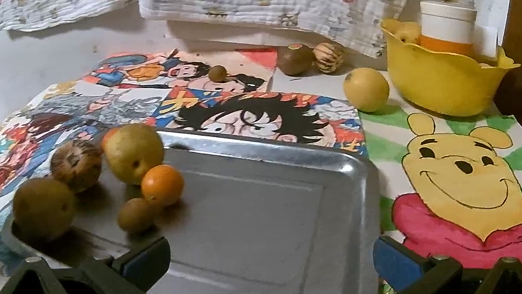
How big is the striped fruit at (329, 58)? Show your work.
True span ≈ 5.2 cm
Opposite edges: (326, 42), (332, 73)
Span in pixels = √((332 - 326)² + (73 - 42)²) = 32 px
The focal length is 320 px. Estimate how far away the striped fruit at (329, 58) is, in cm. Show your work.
Distance = focal length · true span / span in pixels = 320 · 5.2 / 32 = 52.0 cm
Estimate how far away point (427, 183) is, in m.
0.280
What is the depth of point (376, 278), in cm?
17.0
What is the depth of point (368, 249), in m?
0.192
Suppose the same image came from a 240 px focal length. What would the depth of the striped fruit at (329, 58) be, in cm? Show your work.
Distance = focal length · true span / span in pixels = 240 · 5.2 / 32 = 39.0 cm
